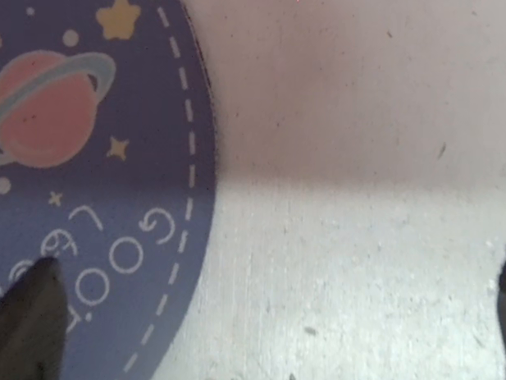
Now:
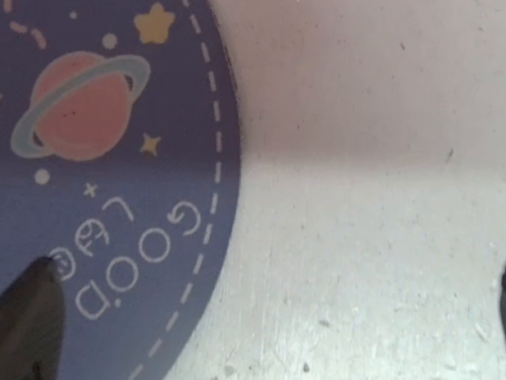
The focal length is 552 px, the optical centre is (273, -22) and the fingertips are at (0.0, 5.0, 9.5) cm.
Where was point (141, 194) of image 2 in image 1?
[110, 202]
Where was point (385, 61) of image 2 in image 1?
[370, 51]
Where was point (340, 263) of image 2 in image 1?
[327, 268]
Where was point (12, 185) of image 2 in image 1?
out of view
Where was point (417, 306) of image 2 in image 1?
[409, 311]
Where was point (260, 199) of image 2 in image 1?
[239, 202]
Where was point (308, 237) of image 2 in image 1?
[292, 241]
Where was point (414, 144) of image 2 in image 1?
[403, 139]
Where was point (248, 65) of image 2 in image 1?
[221, 59]
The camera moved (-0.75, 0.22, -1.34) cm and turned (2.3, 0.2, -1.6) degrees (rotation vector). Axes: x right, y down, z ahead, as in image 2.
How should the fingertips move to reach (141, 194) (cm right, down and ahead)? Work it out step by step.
Match in image 1: (110, 202)
Lens distortion: small
Without the rotation = (110, 202) rotated by (-2.3, -0.2, 1.6) degrees = (98, 224)
Shift in x = 98 - 141 = -43 px
Pixels from centre = 98 - 273 = -175 px
Depth = (focal length * move right - pixels from centre * move ahead) / shift = (552 * (-0.75) - (-175) * (-1.34)) / (-43) = (-414 - 234.5) / (-43) = -648.5 / (-43) = 15.1 cm
Right of the camera ~ -3.6 cm
Down from the camera ~ 5.5 cm
From the fingertips = (right, down, depth) - fingertips = (-3.6, 5.5, 15.1) - (0.0, 5.0, 9.5) = (-3.6, 0.5, 5.6) cm
Between the fingers? no
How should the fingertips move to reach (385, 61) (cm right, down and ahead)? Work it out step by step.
Match in image 1: (370, 51)
Lens distortion: small
Without the rotation = (370, 51) rotated by (-2.3, -0.2, 1.6) degrees = (366, 76)
Shift in x = 366 - 385 = -19 px
Pixels from centre = 366 - 273 = 93 px
Depth = (focal length * move right - pixels from centre * move ahead) / shift = (552 * (-0.75) - 93 * (-1.34)) / (-19) = (-414 - (-124.62)) / (-19) = -289.38 / (-19) = 15.2 cm
Right of the camera ~ 3.1 cm
Down from the camera ~ 2.1 cm
From the fingertips = (right, down, depth) - fingertips = (3.1, 2.1, 15.2) - (0.0, 5.0, 9.5) = (3.1, -2.9, 5.7) cm
Between the fingers? no
